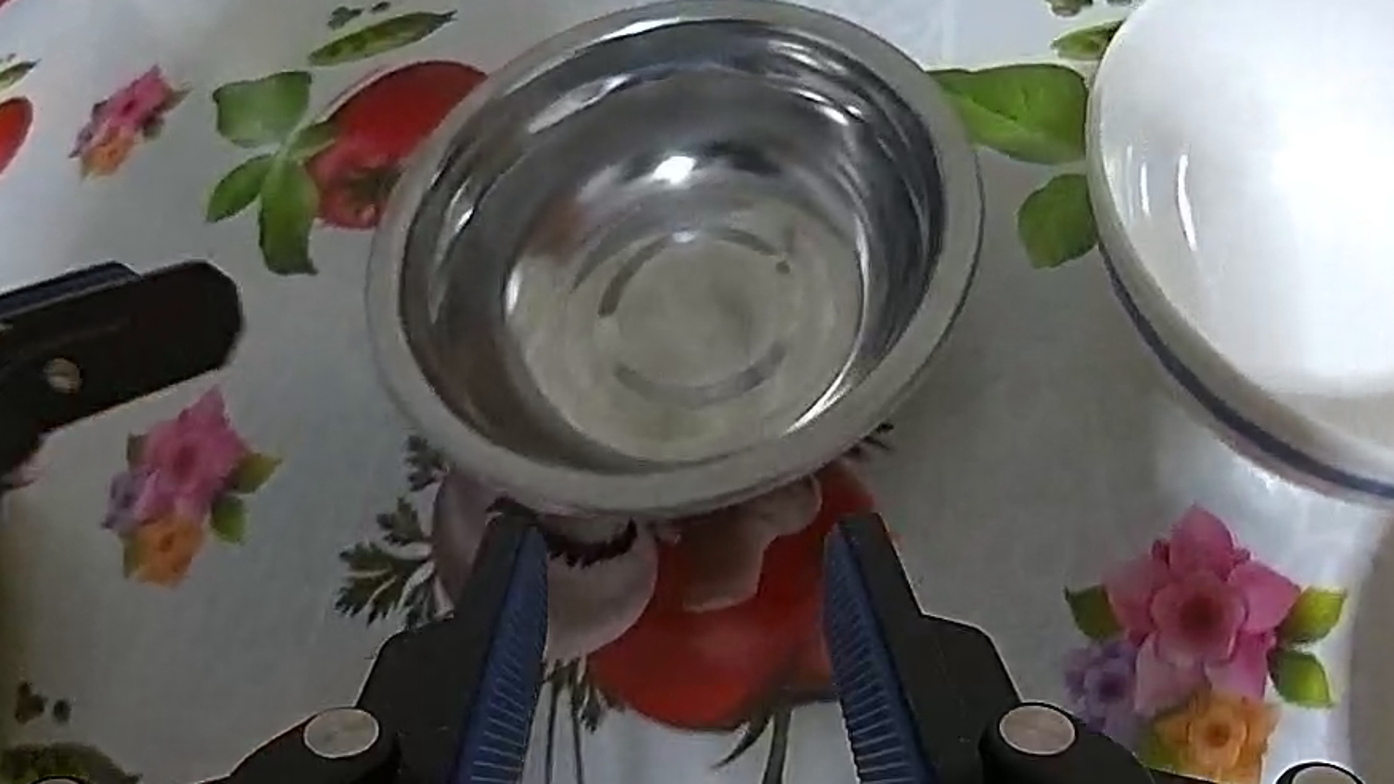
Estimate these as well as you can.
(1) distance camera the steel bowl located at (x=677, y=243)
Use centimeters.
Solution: 23.9 cm
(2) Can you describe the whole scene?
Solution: A shiny round bowl sits on a pale surface covered with printed flowers, leaves and red vegetables. A white dish with a dark band is partly visible on the right, and a black piece with a round metal fastener comes in from the left. The black and blue jaws of a gripper are open at the bottom.
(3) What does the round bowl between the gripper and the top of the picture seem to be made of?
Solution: Shiny metal, likely stainless steel
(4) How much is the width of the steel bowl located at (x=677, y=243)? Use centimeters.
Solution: 12.5 cm
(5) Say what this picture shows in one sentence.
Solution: A gripper's two open jaws point toward a shiny metal bowl on a patterned tablecloth, with part of a white dish to the right.
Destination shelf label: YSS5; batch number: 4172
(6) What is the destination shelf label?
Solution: The destination shelf label is YSS5.
